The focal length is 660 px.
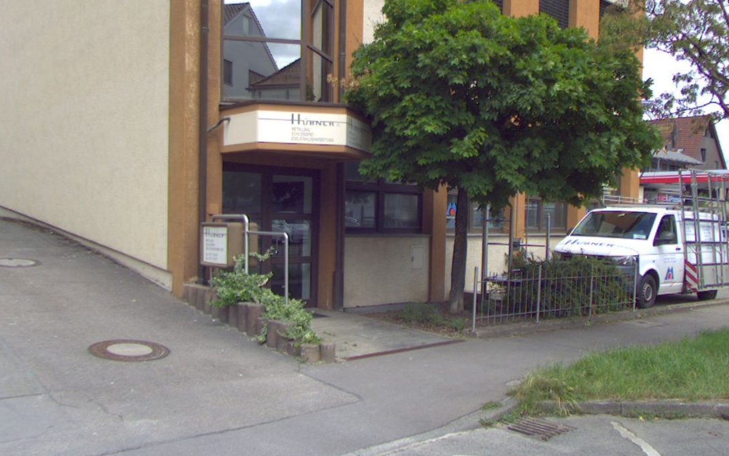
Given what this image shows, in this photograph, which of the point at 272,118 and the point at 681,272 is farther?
the point at 681,272

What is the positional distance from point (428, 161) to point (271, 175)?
247 centimetres

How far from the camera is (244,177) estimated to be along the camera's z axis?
38.8ft

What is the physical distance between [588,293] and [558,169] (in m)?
2.28

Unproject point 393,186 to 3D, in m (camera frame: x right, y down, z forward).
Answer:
(0.51, -0.71, 11.78)

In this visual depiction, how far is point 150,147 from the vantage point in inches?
376

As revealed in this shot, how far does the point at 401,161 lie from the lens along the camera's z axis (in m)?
8.58

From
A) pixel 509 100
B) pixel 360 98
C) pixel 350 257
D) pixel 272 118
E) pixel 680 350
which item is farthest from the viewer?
pixel 350 257

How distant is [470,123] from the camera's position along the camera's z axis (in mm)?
8134

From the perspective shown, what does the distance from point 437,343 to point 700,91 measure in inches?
180

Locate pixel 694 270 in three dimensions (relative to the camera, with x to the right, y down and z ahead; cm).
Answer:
(663, 83, 1361)

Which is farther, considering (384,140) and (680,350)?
(384,140)

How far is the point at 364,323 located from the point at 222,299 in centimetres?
210

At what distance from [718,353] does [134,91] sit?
8.38 m

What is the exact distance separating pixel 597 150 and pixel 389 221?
4.31m

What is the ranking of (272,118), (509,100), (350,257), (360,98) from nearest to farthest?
(509,100)
(272,118)
(360,98)
(350,257)

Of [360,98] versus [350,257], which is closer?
[360,98]

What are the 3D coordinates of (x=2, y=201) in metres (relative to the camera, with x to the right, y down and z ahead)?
(-8.94, -0.65, 15.97)

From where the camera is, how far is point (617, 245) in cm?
1255

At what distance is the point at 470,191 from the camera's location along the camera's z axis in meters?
8.37

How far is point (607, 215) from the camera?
14686 mm

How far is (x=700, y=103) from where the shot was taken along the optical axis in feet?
31.0

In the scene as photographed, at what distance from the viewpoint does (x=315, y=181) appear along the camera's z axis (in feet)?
34.6
